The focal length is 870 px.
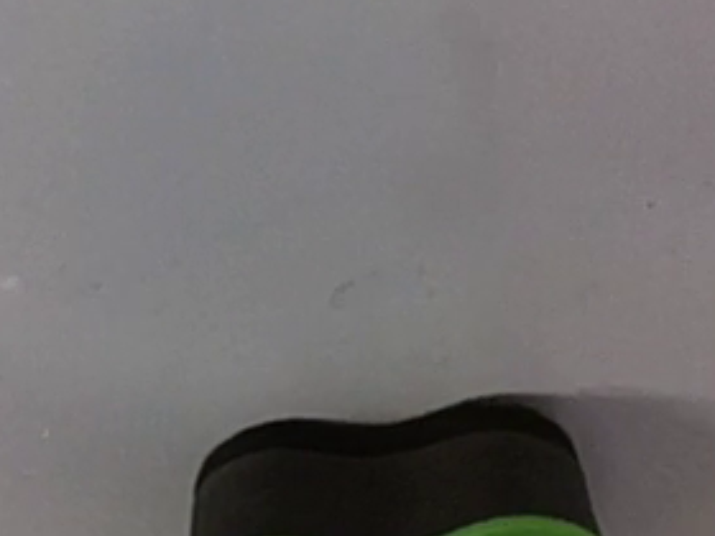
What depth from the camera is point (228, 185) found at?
0.228ft

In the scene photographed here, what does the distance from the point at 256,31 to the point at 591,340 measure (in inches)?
1.71

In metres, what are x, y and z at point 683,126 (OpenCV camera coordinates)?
(0.028, -0.012, 0.071)

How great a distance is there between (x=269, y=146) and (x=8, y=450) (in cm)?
4.2

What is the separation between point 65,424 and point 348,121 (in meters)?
0.041

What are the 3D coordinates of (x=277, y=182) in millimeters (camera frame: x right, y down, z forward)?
(-6, -7, 70)

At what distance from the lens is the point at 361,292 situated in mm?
76

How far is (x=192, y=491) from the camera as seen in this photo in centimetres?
8.5

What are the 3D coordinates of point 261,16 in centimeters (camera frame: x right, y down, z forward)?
(-0.7, -1.9, 6.3)

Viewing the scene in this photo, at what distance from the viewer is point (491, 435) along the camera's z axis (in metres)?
0.080

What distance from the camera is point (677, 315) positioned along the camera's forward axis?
0.082m

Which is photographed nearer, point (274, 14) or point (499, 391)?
point (274, 14)

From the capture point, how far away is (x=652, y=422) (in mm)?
90

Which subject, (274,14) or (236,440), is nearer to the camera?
(274,14)

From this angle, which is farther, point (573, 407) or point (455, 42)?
point (573, 407)

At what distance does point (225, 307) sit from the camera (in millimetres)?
76

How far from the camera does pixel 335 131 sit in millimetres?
68

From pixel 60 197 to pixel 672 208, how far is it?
2.11 inches

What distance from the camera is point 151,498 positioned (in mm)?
88

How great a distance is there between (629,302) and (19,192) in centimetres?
5.6

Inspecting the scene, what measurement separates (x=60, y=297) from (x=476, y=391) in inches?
1.58
